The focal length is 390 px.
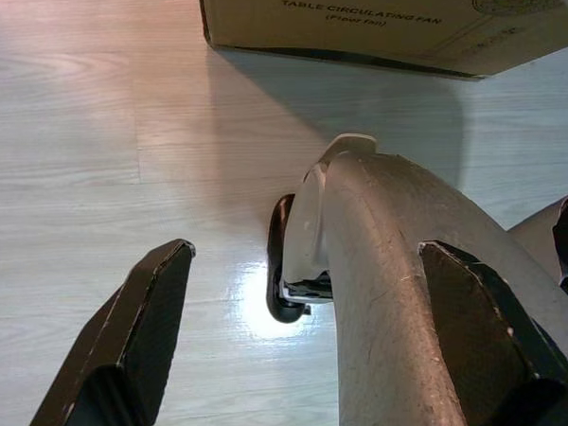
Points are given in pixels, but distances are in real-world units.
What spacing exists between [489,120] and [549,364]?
61.7cm

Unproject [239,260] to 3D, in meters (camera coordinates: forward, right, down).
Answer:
(0.584, -0.068, 0.072)

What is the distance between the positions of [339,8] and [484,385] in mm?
398

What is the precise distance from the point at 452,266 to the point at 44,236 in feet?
1.929

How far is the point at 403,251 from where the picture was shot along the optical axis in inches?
5.00

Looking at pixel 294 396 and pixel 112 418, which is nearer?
pixel 112 418

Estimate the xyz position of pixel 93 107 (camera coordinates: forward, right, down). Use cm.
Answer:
(53.3, -26.3, -14.5)

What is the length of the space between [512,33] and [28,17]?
1.969 feet

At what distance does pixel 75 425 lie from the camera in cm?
6.2

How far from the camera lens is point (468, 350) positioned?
0.083 meters

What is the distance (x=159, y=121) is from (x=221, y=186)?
4.94 inches

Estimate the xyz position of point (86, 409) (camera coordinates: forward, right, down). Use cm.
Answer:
(6.5, -3.3, 3.3)

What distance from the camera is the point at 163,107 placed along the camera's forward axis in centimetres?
54.4

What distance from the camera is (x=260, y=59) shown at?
55.3 cm

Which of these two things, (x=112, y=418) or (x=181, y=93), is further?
(x=181, y=93)

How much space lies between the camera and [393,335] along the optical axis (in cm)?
10.8

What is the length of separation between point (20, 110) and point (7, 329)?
1.013 feet

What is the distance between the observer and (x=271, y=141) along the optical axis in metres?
0.569

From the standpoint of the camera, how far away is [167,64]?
0.541m

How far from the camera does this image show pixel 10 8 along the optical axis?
511 millimetres

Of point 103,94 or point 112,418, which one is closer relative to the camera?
point 112,418
